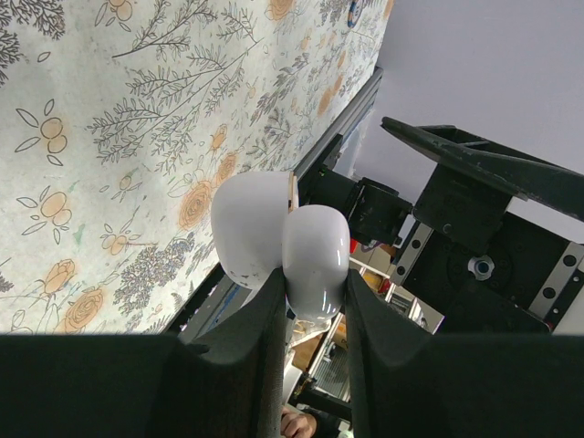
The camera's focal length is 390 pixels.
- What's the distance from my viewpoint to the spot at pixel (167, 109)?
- Estimated at 228 millimetres.
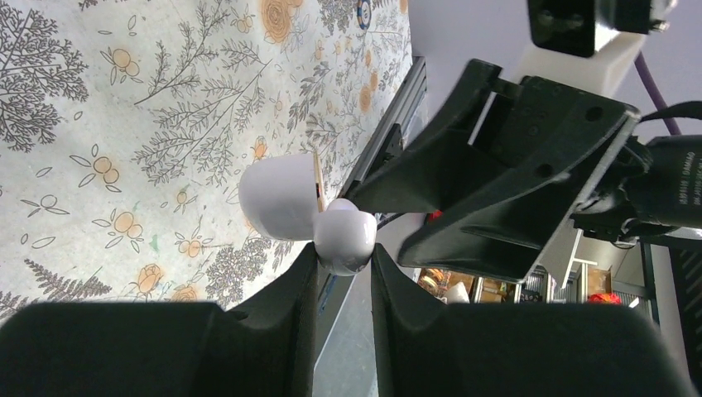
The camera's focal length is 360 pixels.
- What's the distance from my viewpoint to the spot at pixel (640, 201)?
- Estimated at 219 millimetres.
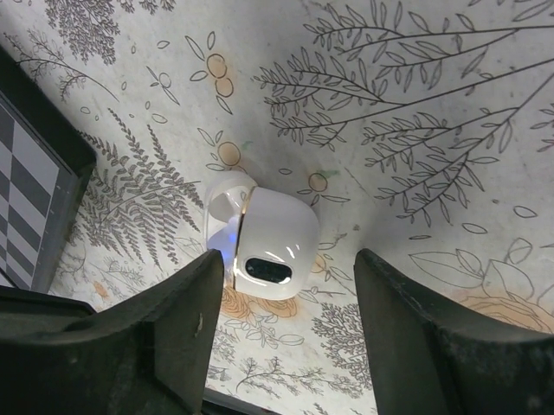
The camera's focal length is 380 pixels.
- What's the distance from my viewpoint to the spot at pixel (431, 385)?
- Estimated at 67 millimetres.
